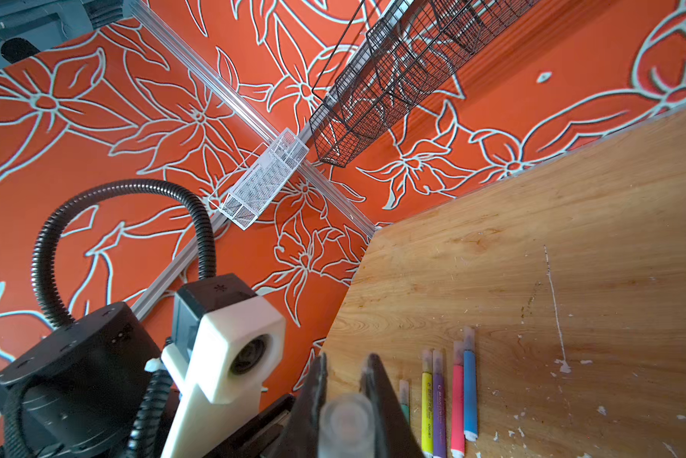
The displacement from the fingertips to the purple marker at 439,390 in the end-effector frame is 13.8 cm to the right, 28.3 cm down and 16.5 cm forward.
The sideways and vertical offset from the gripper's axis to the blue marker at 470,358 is 18.0 cm to the right and 23.9 cm down.
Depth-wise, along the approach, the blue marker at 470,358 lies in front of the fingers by 18.0 cm.
